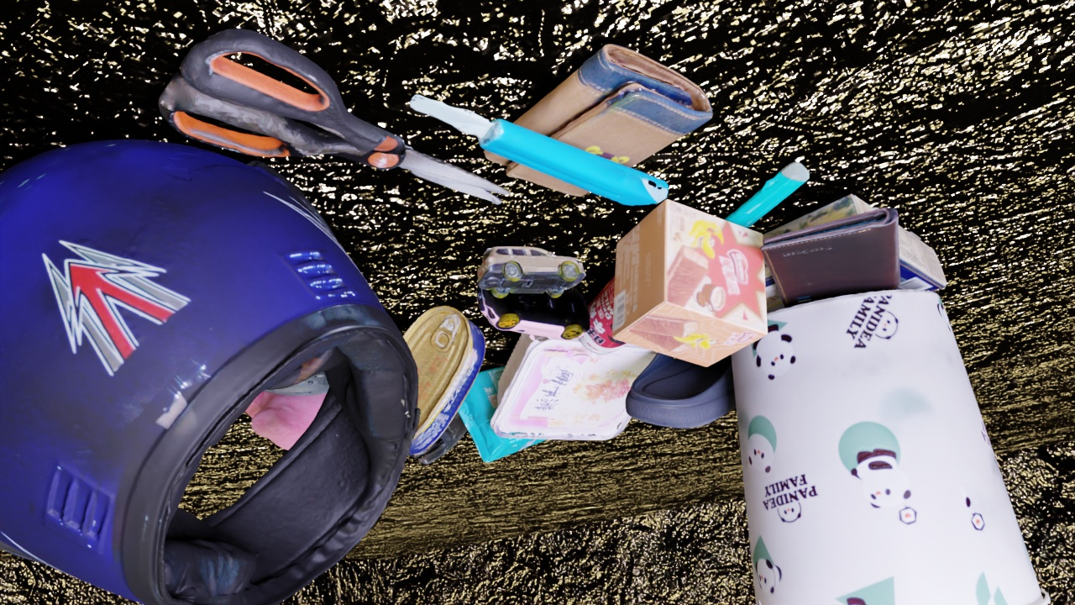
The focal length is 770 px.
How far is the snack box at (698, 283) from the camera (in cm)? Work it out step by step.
Edges: (689, 207), (690, 362)
Real size parallel to the image plane ≈ 12.4 cm
Size in the image = √((690 - 689)² + (362 - 207)²) = 155 px
Distance = focal length × real size / size in the image = 770 × 12.4 / 155 = 61.6 cm
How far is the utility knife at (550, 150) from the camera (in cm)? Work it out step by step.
Edges: (409, 104), (664, 200)
Real size parallel to the image plane ≈ 15.5 cm
Size in the image = √((664 - 409)² + (200 - 104)²) = 272 px
Distance = focal length × real size / size in the image = 770 × 15.5 / 272 = 43.9 cm
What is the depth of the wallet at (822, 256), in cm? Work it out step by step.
Edges: (767, 267), (899, 246)
Real size parallel to the image plane ≈ 10.5 cm
Size in the image = √((899 - 767)² + (267 - 246)²) = 134 px
Distance = focal length × real size / size in the image = 770 × 10.5 / 134 = 60.3 cm
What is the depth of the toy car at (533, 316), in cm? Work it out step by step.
Edges: (483, 314), (588, 313)
Real size parallel to the image plane ≈ 9.5 cm
Size in the image = √((588 - 483)² + (314 - 313)²) = 105 px
Distance = focal length × real size / size in the image = 770 × 9.5 / 105 = 69.7 cm
